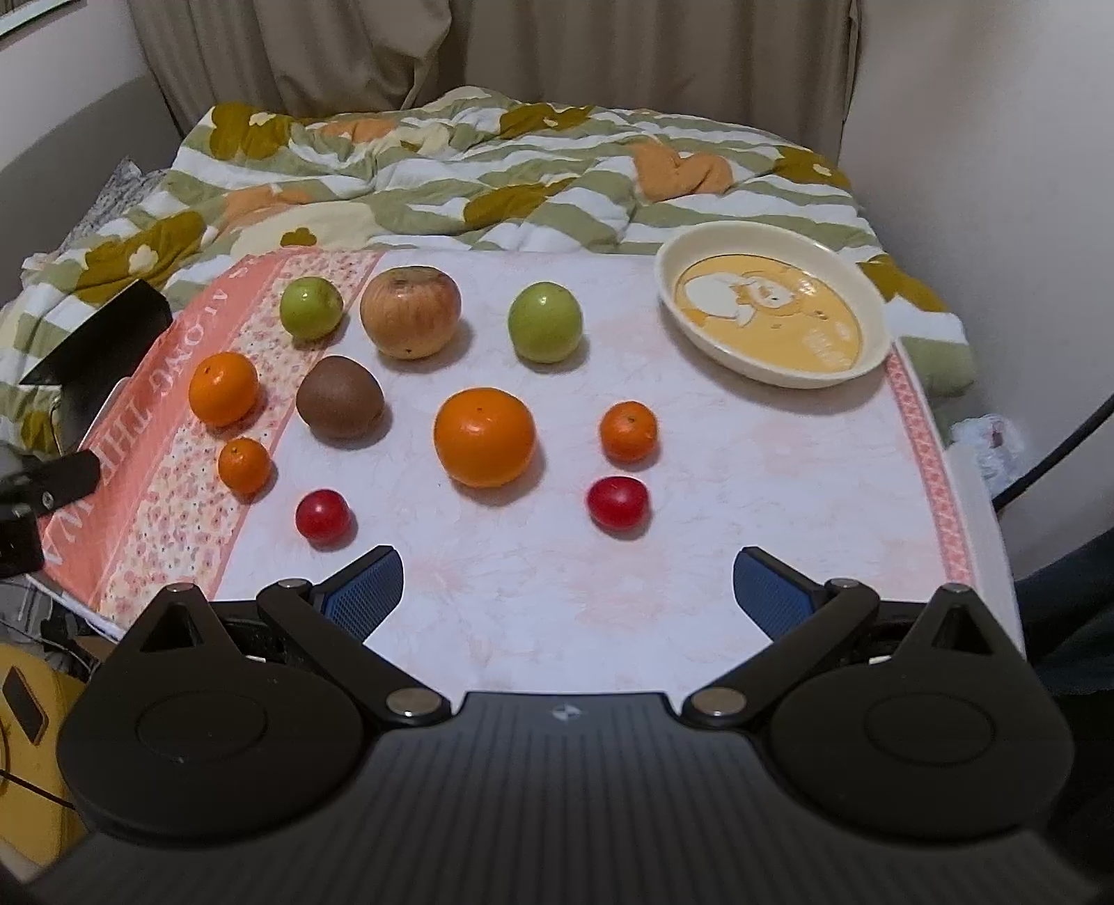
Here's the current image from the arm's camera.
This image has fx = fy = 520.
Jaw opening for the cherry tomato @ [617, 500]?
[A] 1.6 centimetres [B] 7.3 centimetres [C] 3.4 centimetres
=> [C] 3.4 centimetres
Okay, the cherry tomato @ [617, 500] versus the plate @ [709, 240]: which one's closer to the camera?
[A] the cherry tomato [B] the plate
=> [A] the cherry tomato
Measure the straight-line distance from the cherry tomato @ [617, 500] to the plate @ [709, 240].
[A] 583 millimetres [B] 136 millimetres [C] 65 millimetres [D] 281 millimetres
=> [D] 281 millimetres
